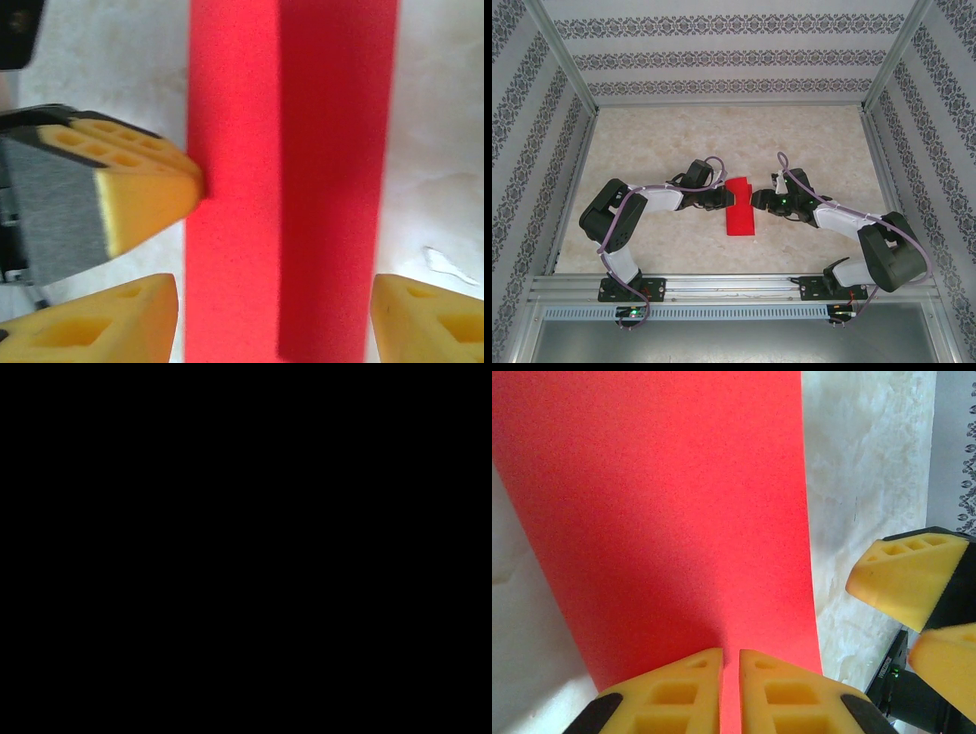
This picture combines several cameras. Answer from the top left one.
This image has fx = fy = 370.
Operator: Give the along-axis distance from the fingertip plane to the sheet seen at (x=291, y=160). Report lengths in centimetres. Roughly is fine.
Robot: 8
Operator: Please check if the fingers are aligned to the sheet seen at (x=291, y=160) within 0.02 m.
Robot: yes
